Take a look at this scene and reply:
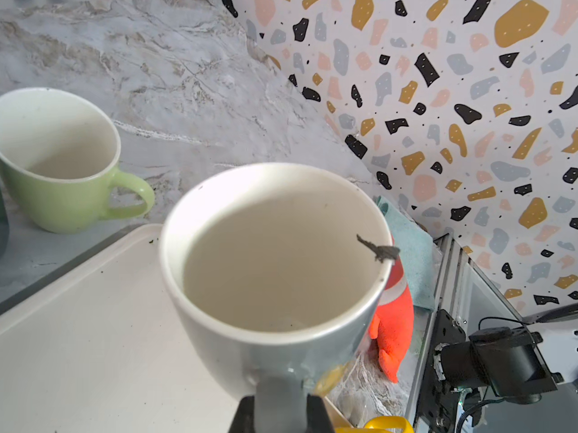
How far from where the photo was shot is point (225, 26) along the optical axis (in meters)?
0.61

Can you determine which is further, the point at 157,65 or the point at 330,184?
the point at 157,65

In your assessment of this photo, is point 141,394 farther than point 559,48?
No

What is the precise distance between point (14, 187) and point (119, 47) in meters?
0.30

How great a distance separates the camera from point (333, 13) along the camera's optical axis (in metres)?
0.62

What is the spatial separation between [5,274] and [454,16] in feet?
2.28

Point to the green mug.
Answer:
[60,166]

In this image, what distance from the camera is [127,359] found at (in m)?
0.27

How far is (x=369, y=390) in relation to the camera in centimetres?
39.6

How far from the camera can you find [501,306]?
701mm

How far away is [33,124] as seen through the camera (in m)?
0.25

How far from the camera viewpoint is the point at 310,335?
3.08 inches

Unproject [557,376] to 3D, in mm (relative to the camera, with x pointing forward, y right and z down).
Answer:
(357, 328, 183)

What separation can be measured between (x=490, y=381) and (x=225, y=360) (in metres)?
0.47

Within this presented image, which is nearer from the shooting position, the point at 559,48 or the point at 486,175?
the point at 559,48

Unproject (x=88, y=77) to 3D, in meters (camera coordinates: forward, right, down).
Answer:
(0.394, -0.252, -0.161)

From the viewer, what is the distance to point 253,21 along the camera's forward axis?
700 millimetres

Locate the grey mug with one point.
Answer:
(276, 260)

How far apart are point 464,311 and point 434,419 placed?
0.820ft
